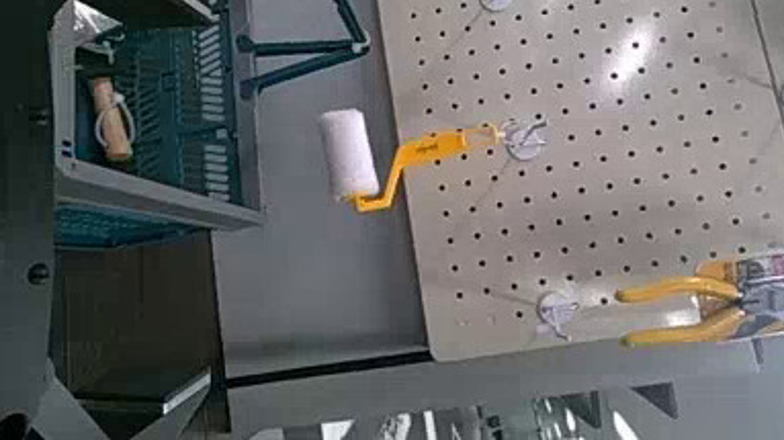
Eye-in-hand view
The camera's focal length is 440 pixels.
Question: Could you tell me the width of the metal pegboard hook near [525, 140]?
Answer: approx. 4.3 centimetres

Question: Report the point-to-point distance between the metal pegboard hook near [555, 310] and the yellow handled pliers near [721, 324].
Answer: approx. 14.4 centimetres

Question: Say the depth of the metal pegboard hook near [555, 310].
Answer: approx. 45.0 centimetres

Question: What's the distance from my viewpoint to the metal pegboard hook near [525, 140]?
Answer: approx. 47.2 centimetres

